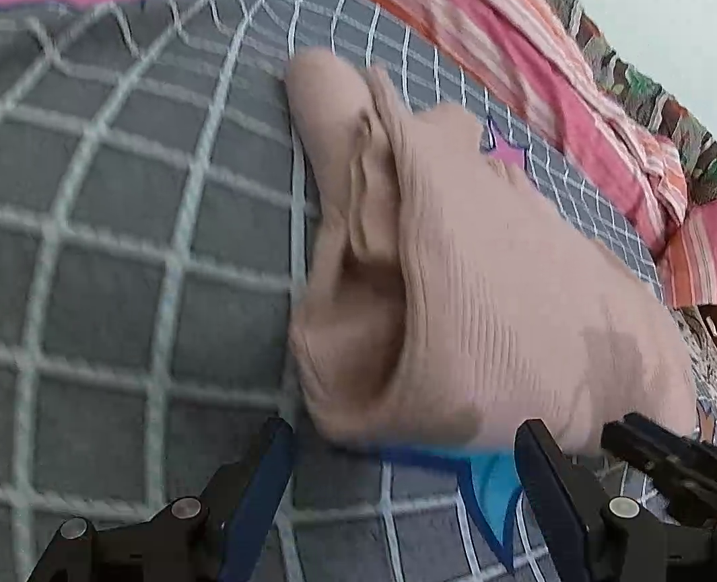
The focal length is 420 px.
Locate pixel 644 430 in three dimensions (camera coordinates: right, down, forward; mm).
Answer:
(161, 78, 184)

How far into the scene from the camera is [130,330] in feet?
0.352

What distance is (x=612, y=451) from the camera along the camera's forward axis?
0.614 ft

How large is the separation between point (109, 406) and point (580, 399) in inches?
7.24

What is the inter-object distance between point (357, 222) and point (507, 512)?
0.499 feet

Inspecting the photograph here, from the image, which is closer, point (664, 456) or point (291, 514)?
point (291, 514)

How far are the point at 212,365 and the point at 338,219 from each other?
69 mm

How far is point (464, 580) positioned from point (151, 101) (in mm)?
235

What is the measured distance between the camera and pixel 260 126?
0.173 m

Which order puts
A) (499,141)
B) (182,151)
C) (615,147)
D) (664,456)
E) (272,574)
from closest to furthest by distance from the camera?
(272,574), (182,151), (664,456), (499,141), (615,147)

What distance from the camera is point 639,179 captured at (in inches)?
23.18

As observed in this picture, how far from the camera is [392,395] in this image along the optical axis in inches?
4.46

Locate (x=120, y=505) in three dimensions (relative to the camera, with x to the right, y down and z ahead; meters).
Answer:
(-0.067, 0.056, 0.089)

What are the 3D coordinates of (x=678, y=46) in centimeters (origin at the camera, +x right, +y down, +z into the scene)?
(68.9, -57.7, 59.7)

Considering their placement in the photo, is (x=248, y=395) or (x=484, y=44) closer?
(x=248, y=395)

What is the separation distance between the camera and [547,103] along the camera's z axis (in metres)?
0.515

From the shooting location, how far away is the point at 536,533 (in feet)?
0.574

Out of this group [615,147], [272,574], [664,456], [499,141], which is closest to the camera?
[272,574]

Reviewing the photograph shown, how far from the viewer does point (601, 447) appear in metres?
0.194

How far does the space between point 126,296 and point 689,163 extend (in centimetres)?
95.4

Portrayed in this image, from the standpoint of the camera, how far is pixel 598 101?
531 mm

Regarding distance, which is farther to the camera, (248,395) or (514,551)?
(514,551)

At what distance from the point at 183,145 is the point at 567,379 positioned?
7.15 inches
